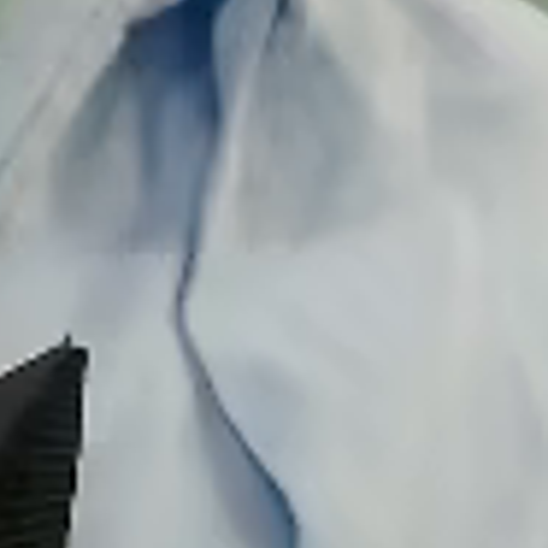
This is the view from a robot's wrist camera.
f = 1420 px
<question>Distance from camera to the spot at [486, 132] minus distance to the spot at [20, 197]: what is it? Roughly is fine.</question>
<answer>About 8 cm.</answer>
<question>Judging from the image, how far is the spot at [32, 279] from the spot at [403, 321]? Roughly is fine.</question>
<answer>Around 9 cm.</answer>
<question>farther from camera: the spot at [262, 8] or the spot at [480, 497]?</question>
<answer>the spot at [480, 497]</answer>
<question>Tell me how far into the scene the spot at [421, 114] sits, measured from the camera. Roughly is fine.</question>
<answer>Looks like 29 cm.</answer>
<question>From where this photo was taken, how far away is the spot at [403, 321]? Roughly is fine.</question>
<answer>Depth: 29 cm.</answer>
